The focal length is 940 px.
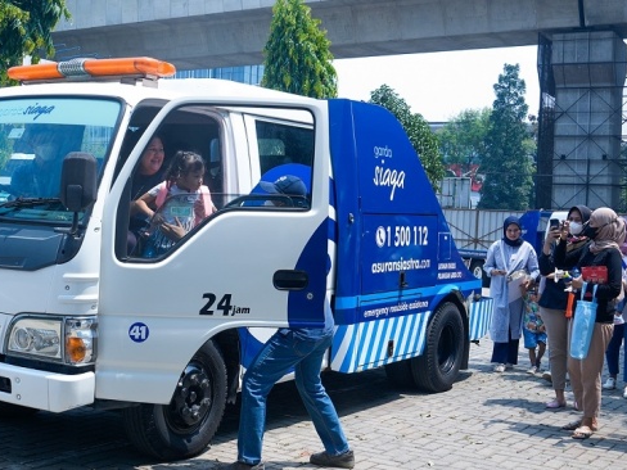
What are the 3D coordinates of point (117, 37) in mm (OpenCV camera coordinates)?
(-6526, -6571, 31073)

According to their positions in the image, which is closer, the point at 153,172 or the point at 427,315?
the point at 153,172

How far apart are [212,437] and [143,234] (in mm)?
1671

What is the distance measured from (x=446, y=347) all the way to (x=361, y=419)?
1849 mm

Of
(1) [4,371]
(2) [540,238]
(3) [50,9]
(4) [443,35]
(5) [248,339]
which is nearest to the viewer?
(1) [4,371]

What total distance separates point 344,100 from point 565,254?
2.56 metres

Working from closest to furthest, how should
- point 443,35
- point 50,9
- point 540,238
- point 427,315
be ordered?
point 427,315 → point 50,9 → point 540,238 → point 443,35

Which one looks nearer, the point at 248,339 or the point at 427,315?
the point at 248,339

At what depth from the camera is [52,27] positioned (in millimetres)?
16710

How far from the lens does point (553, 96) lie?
98.2 ft

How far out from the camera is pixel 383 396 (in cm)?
928

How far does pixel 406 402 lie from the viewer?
904 cm

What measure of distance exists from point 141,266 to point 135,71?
5.42 ft

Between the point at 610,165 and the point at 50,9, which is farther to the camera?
the point at 610,165

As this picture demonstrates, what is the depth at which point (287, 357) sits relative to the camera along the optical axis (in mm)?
6142

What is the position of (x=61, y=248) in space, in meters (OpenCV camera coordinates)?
(-1.55, 0.08, 5.71)

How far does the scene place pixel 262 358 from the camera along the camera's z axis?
6.14 meters

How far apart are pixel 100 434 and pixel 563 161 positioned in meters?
24.7

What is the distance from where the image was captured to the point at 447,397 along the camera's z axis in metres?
9.43

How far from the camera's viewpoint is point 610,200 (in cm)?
2929

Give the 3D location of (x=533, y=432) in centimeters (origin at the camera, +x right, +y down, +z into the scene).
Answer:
(189, 169, 812)

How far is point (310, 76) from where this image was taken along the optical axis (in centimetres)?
2053

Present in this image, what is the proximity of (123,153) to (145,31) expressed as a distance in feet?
83.3
